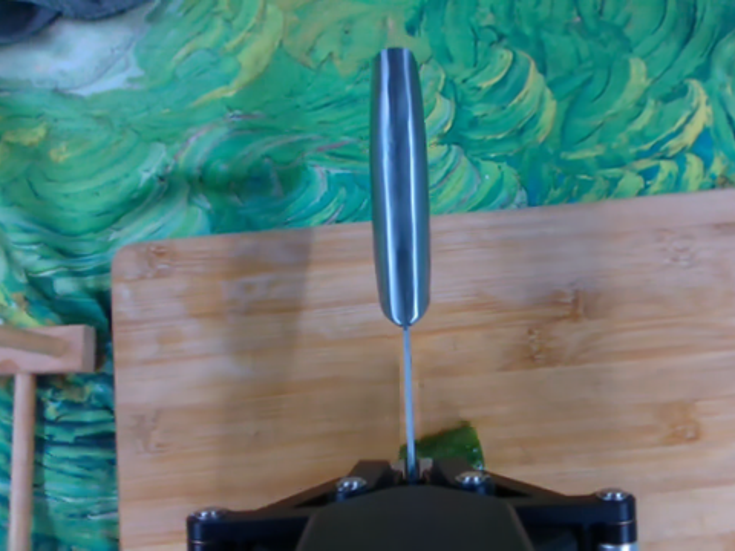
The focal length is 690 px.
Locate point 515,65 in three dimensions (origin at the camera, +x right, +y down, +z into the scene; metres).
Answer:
(0.080, -0.114, 0.372)

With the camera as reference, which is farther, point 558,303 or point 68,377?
point 68,377

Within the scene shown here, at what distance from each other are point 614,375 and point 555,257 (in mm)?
63

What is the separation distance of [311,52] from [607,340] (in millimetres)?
215

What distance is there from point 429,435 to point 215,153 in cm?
18.1

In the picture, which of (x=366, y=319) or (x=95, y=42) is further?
(x=95, y=42)

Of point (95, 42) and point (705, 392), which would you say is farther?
point (95, 42)

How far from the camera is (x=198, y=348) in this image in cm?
34.0

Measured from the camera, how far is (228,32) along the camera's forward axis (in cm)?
37.5

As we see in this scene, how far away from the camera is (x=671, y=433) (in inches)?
12.45

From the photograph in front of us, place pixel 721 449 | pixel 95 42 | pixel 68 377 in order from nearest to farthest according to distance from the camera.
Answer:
pixel 721 449 < pixel 68 377 < pixel 95 42

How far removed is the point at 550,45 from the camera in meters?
0.373

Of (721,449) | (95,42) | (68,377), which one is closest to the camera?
(721,449)

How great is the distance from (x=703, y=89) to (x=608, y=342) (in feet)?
0.496

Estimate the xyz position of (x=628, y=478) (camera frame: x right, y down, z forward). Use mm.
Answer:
(122, 95, 315)

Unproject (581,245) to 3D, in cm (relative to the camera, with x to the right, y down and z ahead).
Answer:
(10.5, -1.5, 33.5)

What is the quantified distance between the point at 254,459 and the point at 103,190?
160 mm

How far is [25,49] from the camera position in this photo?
0.391 m

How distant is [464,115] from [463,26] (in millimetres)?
51

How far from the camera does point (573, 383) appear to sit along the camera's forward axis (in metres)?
0.324

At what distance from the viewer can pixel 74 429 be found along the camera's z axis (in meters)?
0.349

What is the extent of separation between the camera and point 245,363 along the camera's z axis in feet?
1.105

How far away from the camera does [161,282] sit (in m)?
0.347
